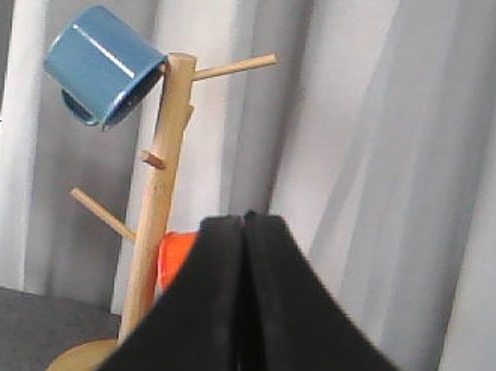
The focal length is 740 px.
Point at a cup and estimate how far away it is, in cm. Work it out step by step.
Location: (102, 63)
Edges: (62, 33), (137, 101)
Span in the image = √((137 - 62)² + (101 - 33)²) = 101 px
True span ≈ 7.3 cm
Distance from the camera = focal length × true span / span in the image = 740 × 7.3 / 101 = 53.5 cm
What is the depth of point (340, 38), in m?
0.627
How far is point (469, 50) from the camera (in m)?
0.633
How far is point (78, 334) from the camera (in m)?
0.679
